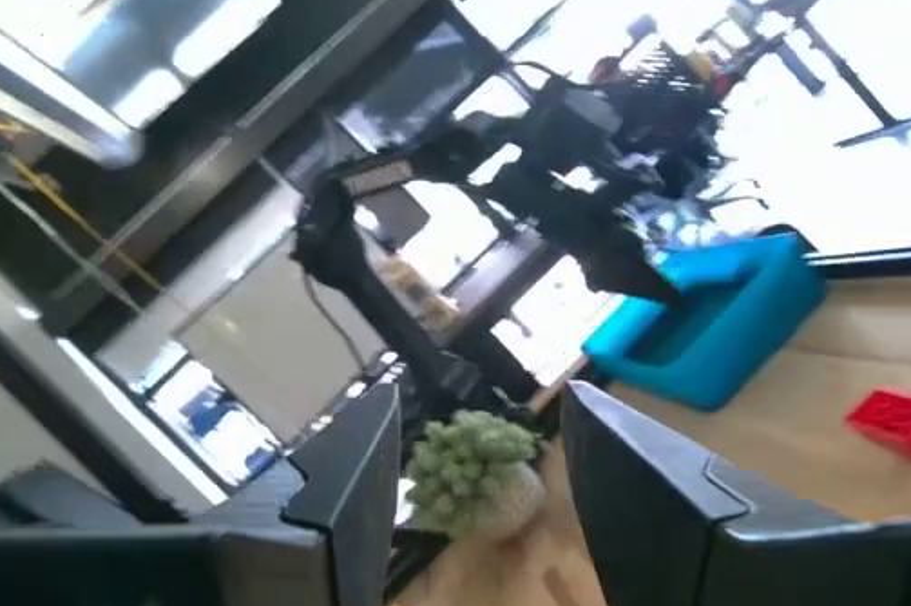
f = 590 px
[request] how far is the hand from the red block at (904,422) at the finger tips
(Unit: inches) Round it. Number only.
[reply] 15
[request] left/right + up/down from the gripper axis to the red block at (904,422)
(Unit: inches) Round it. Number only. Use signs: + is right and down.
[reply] [11, 5]
